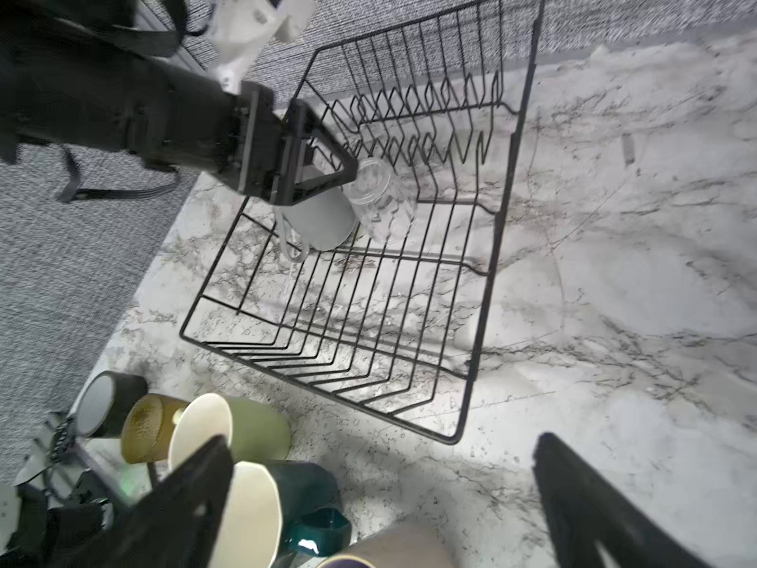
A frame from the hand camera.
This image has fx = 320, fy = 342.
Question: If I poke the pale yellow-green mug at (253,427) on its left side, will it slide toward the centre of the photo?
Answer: yes

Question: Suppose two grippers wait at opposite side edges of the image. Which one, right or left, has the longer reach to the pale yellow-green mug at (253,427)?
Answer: right

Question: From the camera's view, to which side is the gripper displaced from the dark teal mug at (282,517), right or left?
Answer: right

